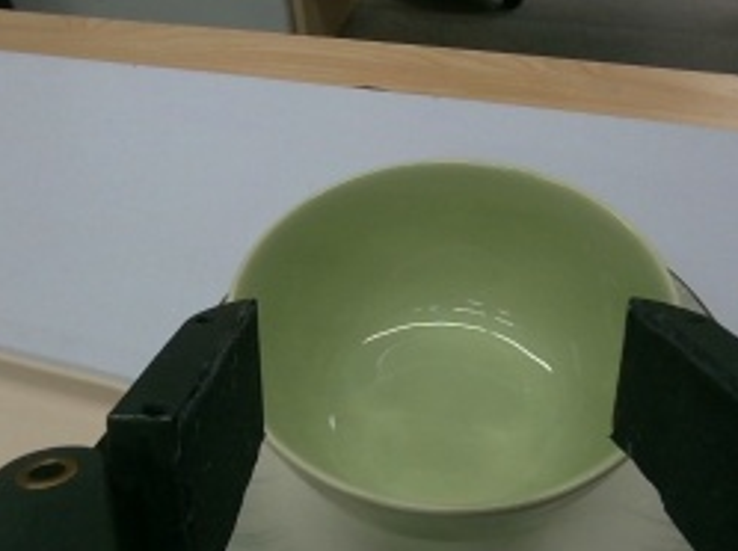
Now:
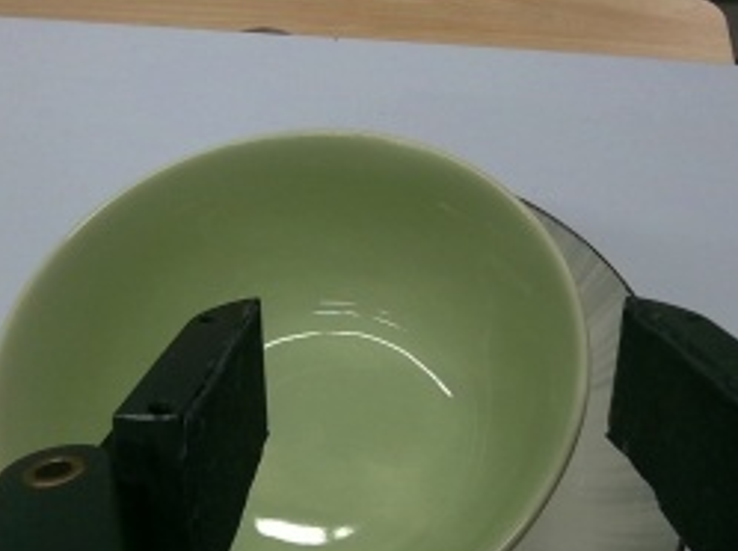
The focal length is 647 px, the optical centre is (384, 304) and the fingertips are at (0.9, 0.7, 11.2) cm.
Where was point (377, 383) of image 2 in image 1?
[495, 369]
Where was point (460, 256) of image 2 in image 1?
[574, 263]
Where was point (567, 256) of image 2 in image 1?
[665, 269]
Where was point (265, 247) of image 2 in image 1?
[412, 253]
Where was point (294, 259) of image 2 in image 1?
[434, 264]
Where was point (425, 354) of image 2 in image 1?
[534, 346]
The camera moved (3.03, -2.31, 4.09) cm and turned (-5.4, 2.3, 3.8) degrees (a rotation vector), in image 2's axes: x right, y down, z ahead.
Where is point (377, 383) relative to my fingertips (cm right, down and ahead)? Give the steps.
Match in image 1: (495, 369)
Lens distortion: small
Corrected for the turn = (495, 369) rotated by (5.4, -2.3, -3.8) degrees = (470, 301)
Parallax in x = 470 − 377 = 93 px
Pixels from centre = 470 − 384 = 86 px
Depth = (focal length × move right − pixels from centre × move ahead) ÷ parallax = (647 × 3.03 − 86 × 4.09) ÷ 93 = (1960.41 − 351.74) ÷ 93 = 1608.67 ÷ 93 = 17.3 cm
Right of the camera = (x − centre x) × depth ÷ focal length = (377 − 384) × 17.3 ÷ 647 = -0.2 cm
Down from the camera = (y − centre y) × depth ÷ focal length = (383 − 304) × 17.3 ÷ 647 = 2.1 cm
Offset = (right, down, depth) − fingertips = (-0.2, 2.1, 17.3) − (0.9, 0.7, 11.2) = (-1.1, 1.4, 6.1) cm
Between the fingers? no
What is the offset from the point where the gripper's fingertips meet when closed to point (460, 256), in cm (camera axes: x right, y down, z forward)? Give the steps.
Match in image 1: (574, 263)
Lens distortion: small
Corrected for the turn = (574, 263) rotated by (5.4, -2.3, -3.8) degrees = (543, 190)
Parallax in x = 543 − 460 = 83 px
Pixels from centre = 543 − 384 = 159 px
Depth = (focal length × move right − pixels from centre × move ahead) ÷ parallax = (647 × 3.03 − 159 × 4.09) ÷ 83 = (1960.41 − 650.31) ÷ 83 = 1310.1 ÷ 83 = 15.8 cm
Right of the camera = (x − centre x) × depth ÷ focal length = (460 − 384) × 15.8 ÷ 647 = 1.9 cm
Down from the camera = (y − centre y) × depth ÷ focal length = (256 − 304) × 15.8 ÷ 647 = -1.2 cm
Offset = (right, down, depth) − fingertips = (1.9, -1.2, 15.8) − (0.9, 0.7, 11.2) = (1.0, -1.9, 4.6) cm
Between the fingers? no
